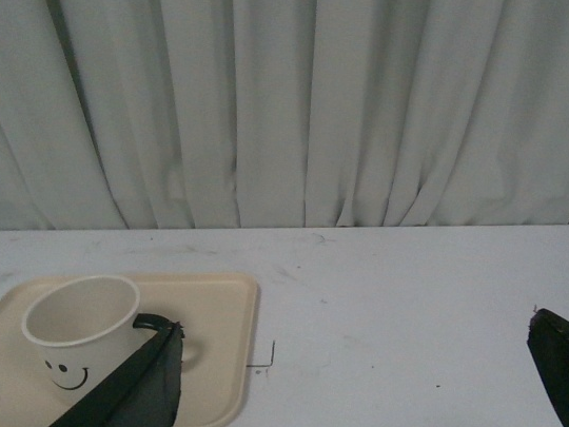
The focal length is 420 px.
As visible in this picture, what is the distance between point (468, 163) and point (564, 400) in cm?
54.7

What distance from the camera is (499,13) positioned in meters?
0.462

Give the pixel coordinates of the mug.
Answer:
(77, 331)

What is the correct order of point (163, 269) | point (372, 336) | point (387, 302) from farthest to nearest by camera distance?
1. point (163, 269)
2. point (387, 302)
3. point (372, 336)

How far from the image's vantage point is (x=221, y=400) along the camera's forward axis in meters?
0.386

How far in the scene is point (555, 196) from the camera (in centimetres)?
60.6

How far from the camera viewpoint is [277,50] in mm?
502

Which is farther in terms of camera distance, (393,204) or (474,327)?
(393,204)

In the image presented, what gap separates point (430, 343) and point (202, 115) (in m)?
0.384

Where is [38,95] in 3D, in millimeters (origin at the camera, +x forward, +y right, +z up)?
(542, -307, 147)

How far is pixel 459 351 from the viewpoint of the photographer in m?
0.430

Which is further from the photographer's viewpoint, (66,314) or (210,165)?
(210,165)

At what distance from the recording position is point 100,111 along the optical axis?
0.562 m

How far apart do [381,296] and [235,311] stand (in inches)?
7.08

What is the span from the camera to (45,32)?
504mm

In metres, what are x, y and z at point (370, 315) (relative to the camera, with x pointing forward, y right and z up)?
(0.484, 0.101, -0.120)

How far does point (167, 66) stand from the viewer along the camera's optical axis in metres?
0.525

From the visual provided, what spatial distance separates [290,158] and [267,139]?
4.2 cm
